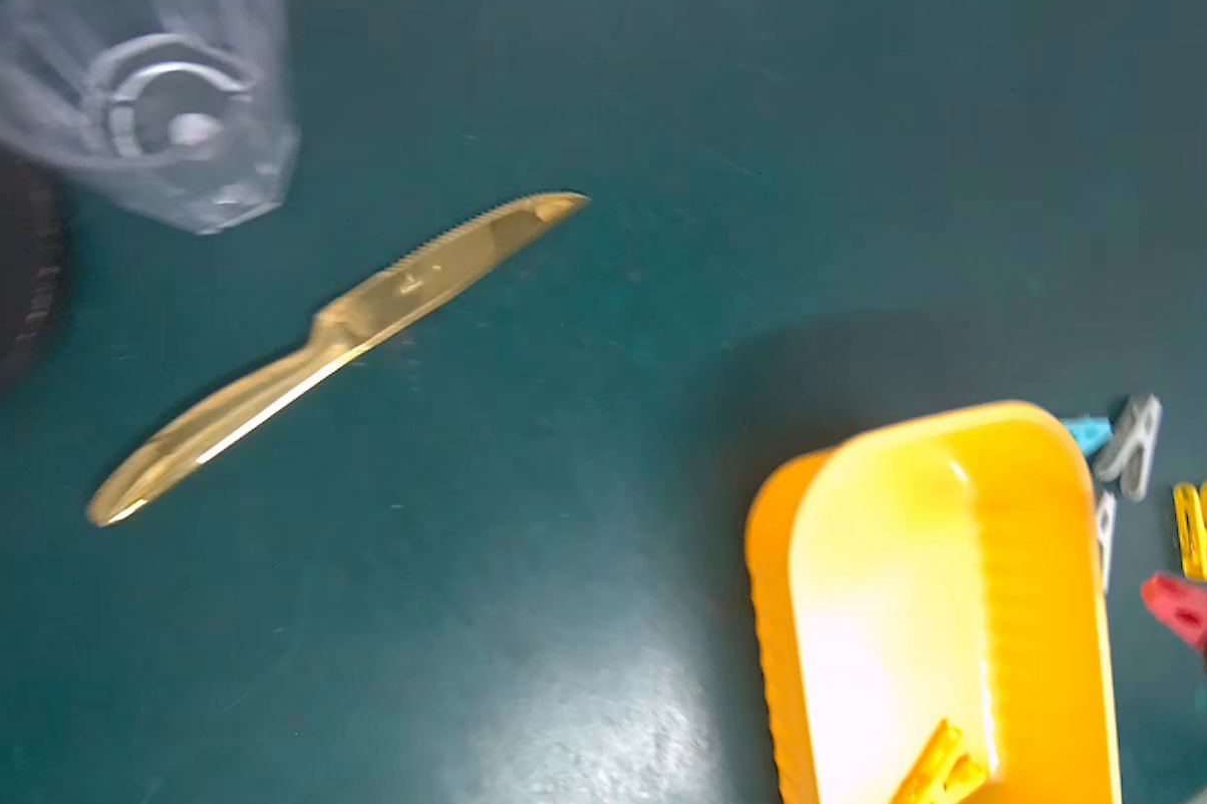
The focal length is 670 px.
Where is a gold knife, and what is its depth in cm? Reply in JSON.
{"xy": [399, 294], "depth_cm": 27.1}
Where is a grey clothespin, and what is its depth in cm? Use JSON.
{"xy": [1122, 465], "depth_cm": 40.1}
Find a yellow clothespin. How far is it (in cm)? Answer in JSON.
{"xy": [1202, 502], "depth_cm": 43.3}
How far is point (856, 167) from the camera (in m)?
0.336
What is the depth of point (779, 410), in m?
0.330
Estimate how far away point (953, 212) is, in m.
0.357
